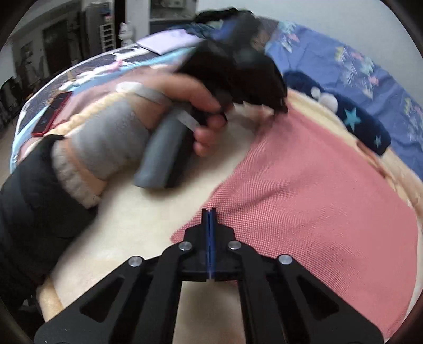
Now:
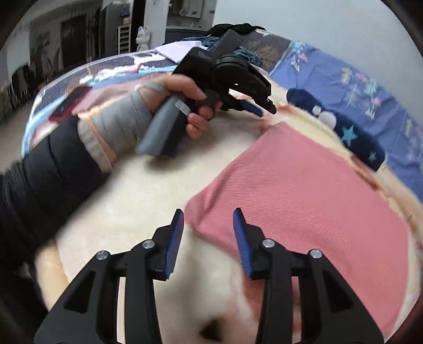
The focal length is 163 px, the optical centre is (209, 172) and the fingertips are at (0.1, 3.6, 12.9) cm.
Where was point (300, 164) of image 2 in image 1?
[307, 161]
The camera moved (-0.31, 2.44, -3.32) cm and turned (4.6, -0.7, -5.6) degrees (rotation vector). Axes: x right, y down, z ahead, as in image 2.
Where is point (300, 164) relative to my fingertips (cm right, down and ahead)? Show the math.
Same point in image 1: (307, 161)
Lens distortion: large, but it has little effect on this depth
Corrected for the turn = (307, 161) rotated by (-4.6, 0.7, 5.6) degrees = (310, 184)
Parallax in y = 184 - 164 = 20 px
Pixels from centre = 184 - 172 = 12 px
Depth = (focal length · move down - pixels from centre · move ahead) / parallax = (163 · 2.44 - 12 · (-3.32)) / 20 = (397.72 - (-39.84)) / 20 = 437.56 / 20 = 21.9 cm
Right of the camera ≈ 13.7 cm
Down from the camera ≈ -1.2 cm
From the fingertips = (right, down, depth) - fingertips = (13.7, -1.2, 21.9) - (0.1, 3.6, 12.9) = (13.6, -4.8, 9.0) cm
Between the fingers? no
